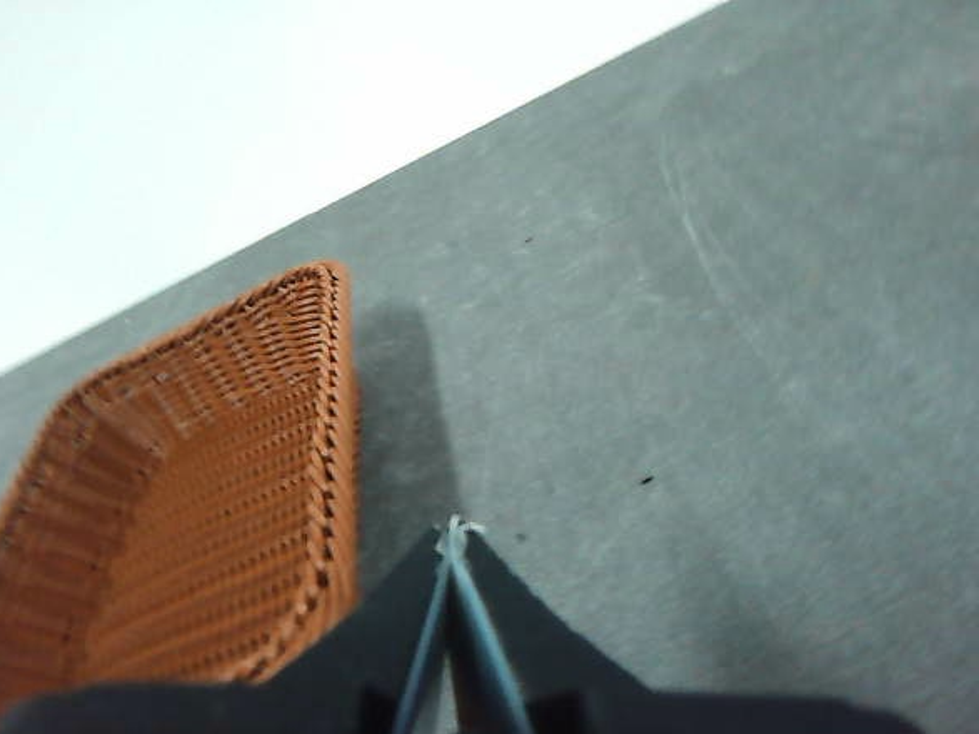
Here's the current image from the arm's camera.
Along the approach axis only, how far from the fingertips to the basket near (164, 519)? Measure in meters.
Close to 0.228m.
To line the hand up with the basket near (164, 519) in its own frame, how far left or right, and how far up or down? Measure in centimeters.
Go 15.2cm to the left and 12.8cm down.
